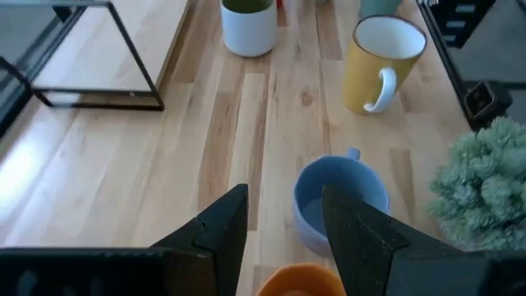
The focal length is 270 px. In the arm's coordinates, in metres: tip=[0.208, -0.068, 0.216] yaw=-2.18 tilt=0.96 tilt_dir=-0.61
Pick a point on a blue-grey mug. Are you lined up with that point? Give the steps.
Blue-grey mug: at (340, 172)
Going straight down, the gripper lands at: (275, 284)
Gap right in the picture ≈ 0.070 m
Gap up in the picture ≈ 0.095 m
Picture right, in the arm's axes = (cos(yaw), sin(yaw)) = (cos(-2.18), sin(-2.18)) = (-0.572, -0.820)
Picture up, in the arm's axes = (-sin(yaw), cos(yaw)) = (0.820, -0.572)
Move = gap right × picture right + gap up × picture up = 0.070 × (-0.572, -0.820) + 0.095 × (0.820, -0.572) = (0.038, -0.112) m
Goal = tip + move = (0.208, -0.068) + (0.038, -0.112) = (0.246, -0.180) m
Length of the move = √(0.038² + (-0.112)²) = 0.118 m
Lined up (within 0.02 m)? 0.118 ≥ 0.02, so no
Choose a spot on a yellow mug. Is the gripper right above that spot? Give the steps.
Yellow mug: at (389, 40)
Going straight down, the gripper lands at: (275, 284)
Gap right in the picture ≈ 0.168 m
Gap up in the picture ≈ 0.297 m
Picture right, in the arm's axes = (cos(yaw), sin(yaw)) = (cos(-2.18), sin(-2.18)) = (-0.572, -0.820)
Picture up, in the arm's axes = (-sin(yaw), cos(yaw)) = (0.820, -0.572)
Move = gap right × picture right + gap up × picture up = 0.168 × (-0.572, -0.820) + 0.297 × (0.820, -0.572) = (0.147, -0.308) m
Goal = tip + move = (0.208, -0.068) + (0.147, -0.308) = (0.355, -0.376) m
Length of the move = √(0.147² + (-0.308)²) = 0.341 m
Lined up (within 0.02 m)? 0.341 ≥ 0.02, so no
